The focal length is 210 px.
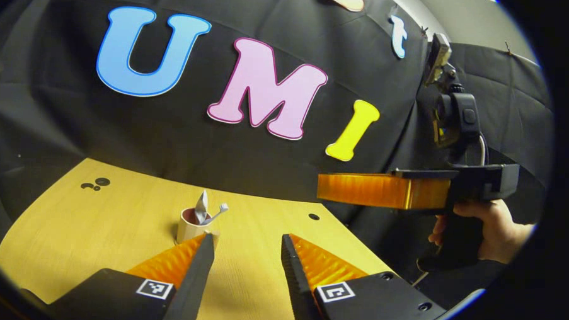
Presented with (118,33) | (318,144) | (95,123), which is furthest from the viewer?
(318,144)

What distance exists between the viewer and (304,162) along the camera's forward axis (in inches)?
33.08

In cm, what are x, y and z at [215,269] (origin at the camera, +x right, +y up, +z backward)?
(-15.4, -31.0, -40.6)

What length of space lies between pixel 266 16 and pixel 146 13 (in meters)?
0.38

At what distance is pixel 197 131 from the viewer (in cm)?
60.6

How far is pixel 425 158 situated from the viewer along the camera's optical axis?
0.86 m

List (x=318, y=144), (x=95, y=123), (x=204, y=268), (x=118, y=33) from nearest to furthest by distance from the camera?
(x=204, y=268), (x=118, y=33), (x=95, y=123), (x=318, y=144)

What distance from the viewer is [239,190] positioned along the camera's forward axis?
0.82 m

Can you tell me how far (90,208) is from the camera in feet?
1.13

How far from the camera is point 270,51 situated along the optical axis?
556 mm

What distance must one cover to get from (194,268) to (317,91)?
0.71m

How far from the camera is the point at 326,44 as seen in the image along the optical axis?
60.6cm

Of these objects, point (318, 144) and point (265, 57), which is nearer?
point (265, 57)

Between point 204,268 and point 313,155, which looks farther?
point 313,155

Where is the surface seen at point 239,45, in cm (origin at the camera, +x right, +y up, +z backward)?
(-12.2, 39.2, -50.8)

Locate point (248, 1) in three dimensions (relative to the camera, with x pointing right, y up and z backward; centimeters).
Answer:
(-8.6, 56.5, -44.2)

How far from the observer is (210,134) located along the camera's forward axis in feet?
2.07

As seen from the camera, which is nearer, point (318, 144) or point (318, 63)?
point (318, 63)

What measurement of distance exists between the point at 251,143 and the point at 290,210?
396 millimetres

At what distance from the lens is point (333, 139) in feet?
2.71

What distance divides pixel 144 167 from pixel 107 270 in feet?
2.33

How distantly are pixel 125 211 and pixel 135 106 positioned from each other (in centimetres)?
36.8

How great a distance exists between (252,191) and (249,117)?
370 millimetres
